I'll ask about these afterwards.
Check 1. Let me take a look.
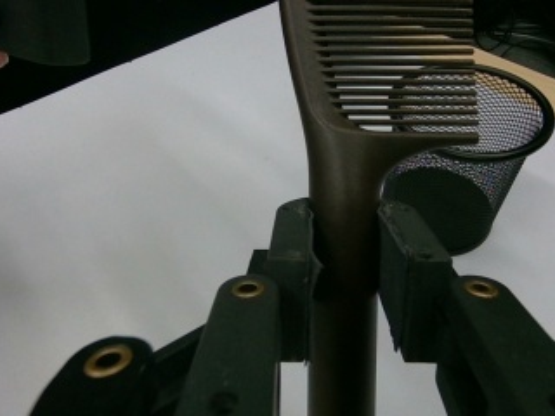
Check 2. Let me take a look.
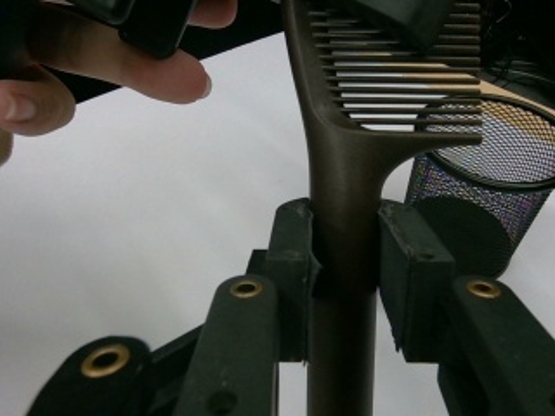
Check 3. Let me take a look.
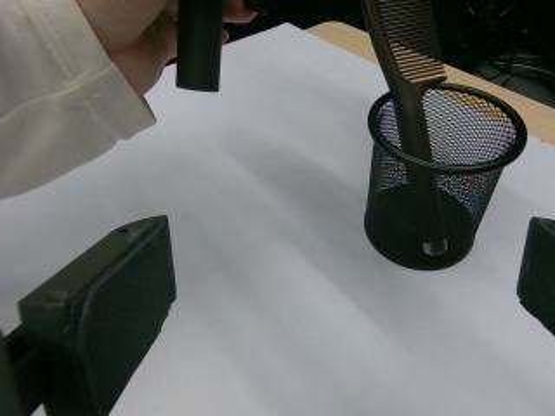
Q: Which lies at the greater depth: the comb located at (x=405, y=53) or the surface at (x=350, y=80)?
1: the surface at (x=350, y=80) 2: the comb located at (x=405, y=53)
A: 1
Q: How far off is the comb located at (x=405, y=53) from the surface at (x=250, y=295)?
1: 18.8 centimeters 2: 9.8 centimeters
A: 1
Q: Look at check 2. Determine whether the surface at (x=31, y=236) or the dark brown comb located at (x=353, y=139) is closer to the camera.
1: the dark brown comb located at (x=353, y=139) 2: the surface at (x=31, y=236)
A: 1
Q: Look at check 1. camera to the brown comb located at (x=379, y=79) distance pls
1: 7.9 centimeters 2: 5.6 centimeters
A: 1
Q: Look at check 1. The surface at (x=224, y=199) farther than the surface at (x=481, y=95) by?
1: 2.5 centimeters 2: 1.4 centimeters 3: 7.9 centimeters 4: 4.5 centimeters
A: 3
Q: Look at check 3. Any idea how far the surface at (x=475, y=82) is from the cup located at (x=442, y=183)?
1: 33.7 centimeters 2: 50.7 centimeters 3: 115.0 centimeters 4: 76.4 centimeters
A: 1
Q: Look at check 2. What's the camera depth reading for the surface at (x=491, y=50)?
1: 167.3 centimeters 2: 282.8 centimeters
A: 1
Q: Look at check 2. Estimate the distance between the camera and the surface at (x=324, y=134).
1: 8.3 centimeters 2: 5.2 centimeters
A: 1
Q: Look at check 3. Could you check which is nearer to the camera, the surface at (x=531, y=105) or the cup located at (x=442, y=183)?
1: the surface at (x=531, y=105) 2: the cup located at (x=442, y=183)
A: 2
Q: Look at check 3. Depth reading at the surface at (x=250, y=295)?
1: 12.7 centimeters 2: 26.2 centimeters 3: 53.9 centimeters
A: 2
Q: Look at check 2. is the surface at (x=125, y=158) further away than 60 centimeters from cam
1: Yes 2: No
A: 2
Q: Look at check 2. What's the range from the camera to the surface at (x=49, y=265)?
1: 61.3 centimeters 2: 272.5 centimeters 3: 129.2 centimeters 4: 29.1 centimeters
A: 4
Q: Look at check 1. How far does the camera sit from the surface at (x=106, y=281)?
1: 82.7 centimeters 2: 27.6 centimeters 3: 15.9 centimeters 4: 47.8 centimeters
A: 2
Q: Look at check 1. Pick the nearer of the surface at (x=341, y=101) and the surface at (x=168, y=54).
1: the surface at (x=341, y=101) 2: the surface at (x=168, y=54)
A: 1
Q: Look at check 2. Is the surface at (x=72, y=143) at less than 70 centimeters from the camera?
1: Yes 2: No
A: 1
